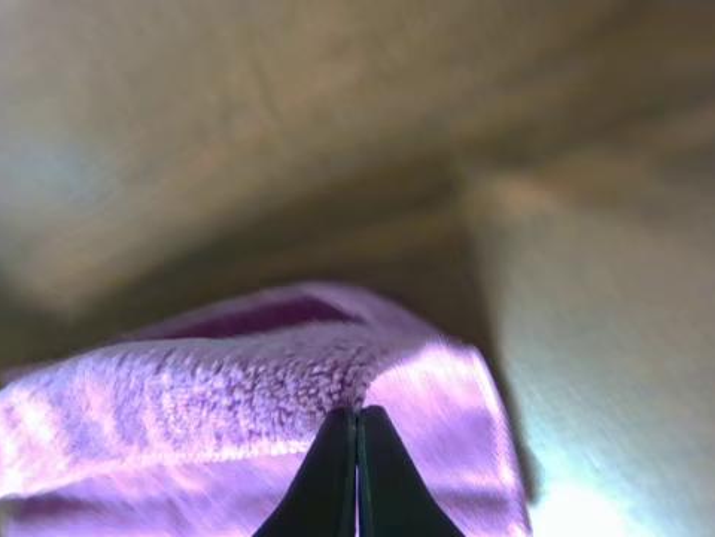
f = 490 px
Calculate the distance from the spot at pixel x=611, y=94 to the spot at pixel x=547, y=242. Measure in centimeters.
5.0 cm
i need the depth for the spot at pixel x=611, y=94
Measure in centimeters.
15.3 cm
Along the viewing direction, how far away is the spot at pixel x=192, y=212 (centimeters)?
22.9 cm
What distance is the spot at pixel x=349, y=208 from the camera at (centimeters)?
19.5 cm
